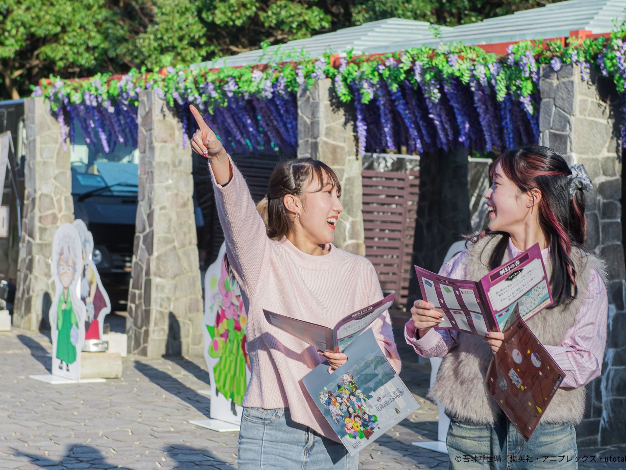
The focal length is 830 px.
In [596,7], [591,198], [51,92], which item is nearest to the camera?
[591,198]

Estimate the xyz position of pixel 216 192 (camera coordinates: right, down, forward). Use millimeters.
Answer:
(-319, -139, 2727)

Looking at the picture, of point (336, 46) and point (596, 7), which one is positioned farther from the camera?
point (336, 46)

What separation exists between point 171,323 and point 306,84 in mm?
3851

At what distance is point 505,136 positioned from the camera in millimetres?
8171

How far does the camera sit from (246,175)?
1695cm

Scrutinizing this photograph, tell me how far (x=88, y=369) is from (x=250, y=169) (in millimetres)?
8404

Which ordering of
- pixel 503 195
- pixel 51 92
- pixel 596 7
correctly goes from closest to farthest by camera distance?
pixel 503 195 < pixel 596 7 < pixel 51 92

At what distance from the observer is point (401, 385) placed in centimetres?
291

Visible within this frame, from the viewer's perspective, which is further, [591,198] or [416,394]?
[416,394]

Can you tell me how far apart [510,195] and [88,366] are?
719 centimetres

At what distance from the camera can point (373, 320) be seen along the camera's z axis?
2812 mm

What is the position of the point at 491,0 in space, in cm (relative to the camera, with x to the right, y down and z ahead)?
(414, -543, 1915)

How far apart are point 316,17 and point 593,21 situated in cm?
1354

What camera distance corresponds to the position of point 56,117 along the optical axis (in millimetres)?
13198

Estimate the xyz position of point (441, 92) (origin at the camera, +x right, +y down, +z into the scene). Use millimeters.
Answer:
(1337, -1481, 8593)

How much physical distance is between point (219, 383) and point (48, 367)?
150 inches

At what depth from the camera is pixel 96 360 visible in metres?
9.27

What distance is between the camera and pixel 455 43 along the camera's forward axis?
7.85 m

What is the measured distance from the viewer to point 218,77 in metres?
10.1

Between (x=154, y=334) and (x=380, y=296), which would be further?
(x=154, y=334)

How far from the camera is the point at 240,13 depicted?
20220mm

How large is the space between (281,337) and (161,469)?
132 inches
